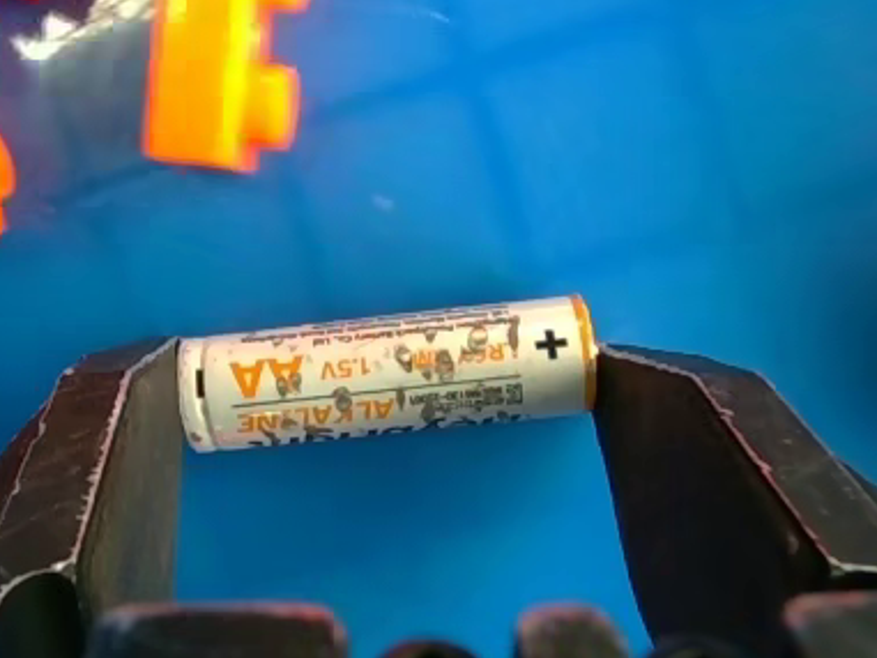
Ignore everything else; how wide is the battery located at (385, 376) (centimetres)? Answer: around 1.3 cm
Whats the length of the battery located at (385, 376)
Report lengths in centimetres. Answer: around 4.9 cm
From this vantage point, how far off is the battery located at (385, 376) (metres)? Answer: around 0.103 m
